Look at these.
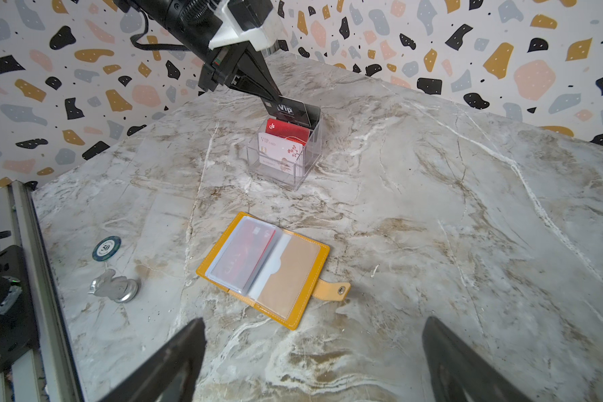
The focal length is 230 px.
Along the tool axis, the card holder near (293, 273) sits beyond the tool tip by 158 millimetres.
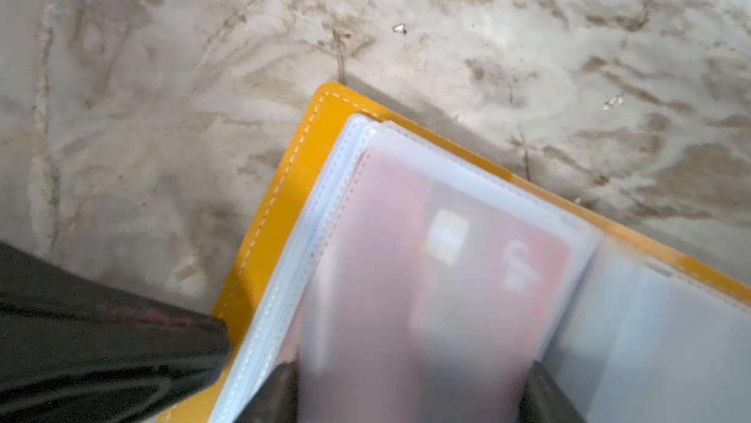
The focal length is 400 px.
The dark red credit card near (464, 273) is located 29 millimetres from the end effector's fingertips.
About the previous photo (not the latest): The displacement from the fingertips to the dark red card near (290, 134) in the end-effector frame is 37 millimetres left, 5 millimetres up and 335 millimetres forward.
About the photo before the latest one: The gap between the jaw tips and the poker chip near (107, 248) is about 415 millimetres.
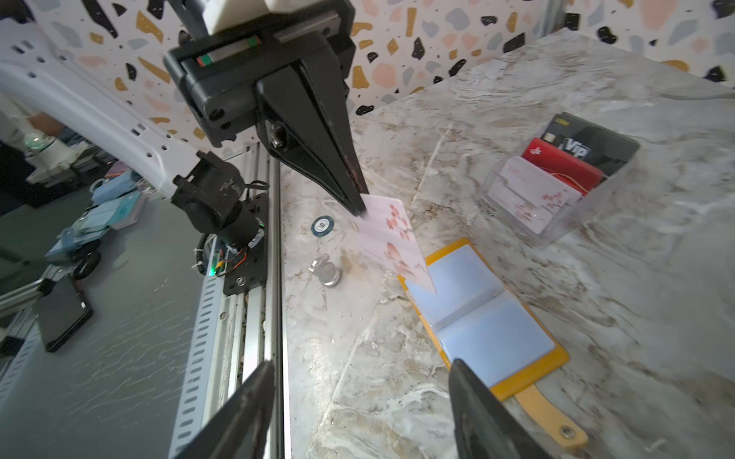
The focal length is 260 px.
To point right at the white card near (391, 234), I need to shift 18 millimetres right and 19 millimetres up.
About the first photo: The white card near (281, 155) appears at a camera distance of 389 millimetres.
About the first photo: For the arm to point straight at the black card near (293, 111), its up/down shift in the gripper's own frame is 37 millimetres up.
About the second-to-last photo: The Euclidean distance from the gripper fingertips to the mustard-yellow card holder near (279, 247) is 45 millimetres.
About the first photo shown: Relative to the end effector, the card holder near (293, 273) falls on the left.
